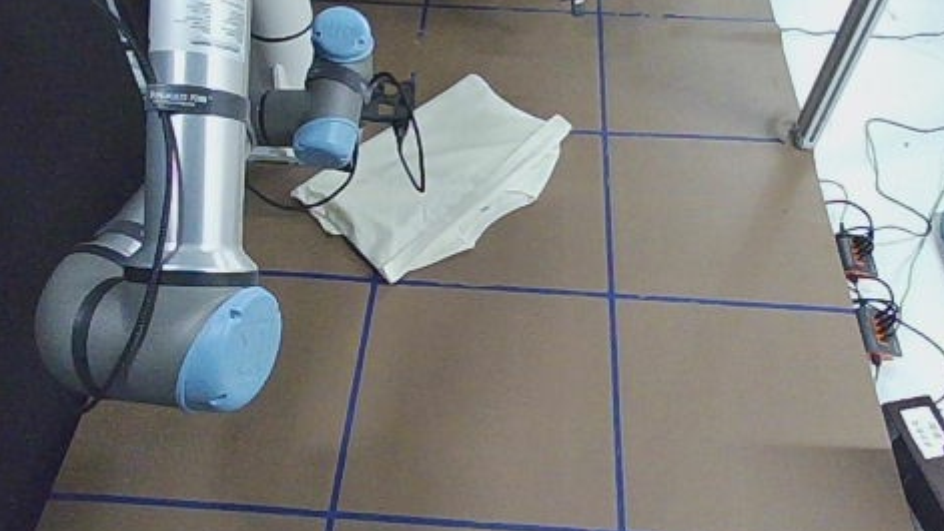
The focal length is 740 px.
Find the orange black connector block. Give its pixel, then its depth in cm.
(856, 251), 137.4 cm
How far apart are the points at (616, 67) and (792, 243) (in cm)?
54.9
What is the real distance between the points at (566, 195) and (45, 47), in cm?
84.8
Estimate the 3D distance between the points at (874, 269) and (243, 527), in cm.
118.4
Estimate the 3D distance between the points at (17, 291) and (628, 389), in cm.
87.7
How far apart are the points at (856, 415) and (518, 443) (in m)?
0.51
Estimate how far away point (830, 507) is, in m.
1.03
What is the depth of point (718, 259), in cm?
128.1
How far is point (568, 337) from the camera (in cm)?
118.7
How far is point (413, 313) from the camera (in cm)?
121.3
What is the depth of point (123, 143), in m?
1.26
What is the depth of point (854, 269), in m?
1.35
